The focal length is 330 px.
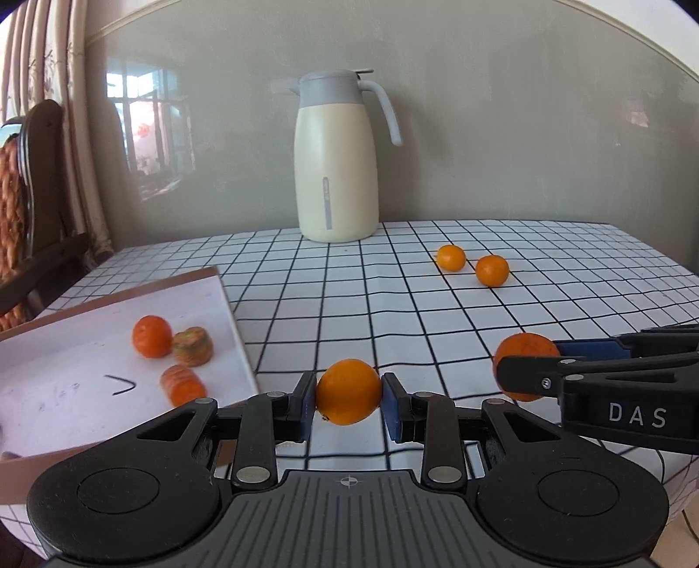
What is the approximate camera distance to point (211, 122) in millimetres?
524

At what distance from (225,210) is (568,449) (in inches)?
26.01

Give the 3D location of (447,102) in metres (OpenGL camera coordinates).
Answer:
(0.185, 0.374, -0.512)

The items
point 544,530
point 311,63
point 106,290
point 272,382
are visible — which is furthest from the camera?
point 311,63

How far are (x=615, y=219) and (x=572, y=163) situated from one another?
8.35 inches

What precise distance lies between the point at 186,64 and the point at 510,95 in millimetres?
647

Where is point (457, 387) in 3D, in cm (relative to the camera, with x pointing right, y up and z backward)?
(7.7, -6.2, -21.8)

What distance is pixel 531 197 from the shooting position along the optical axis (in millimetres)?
590

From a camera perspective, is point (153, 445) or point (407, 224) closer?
point (153, 445)

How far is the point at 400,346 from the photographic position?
0.874 ft

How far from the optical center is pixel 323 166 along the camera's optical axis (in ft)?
1.450

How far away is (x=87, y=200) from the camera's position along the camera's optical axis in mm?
529

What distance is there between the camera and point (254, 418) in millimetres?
84

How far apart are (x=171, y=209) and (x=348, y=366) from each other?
0.633 m

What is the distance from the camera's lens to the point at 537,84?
1.562 ft

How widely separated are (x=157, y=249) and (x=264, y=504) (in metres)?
0.636

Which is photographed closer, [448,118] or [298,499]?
[298,499]

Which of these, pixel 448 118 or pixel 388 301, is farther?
pixel 448 118

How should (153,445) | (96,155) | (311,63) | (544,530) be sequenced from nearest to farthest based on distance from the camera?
(544,530)
(153,445)
(311,63)
(96,155)

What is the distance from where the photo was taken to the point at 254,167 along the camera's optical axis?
570 millimetres

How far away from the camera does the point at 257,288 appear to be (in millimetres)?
376

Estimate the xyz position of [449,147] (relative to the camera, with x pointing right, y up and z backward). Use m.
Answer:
(0.192, 0.292, -0.552)

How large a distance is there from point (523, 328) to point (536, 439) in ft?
0.755
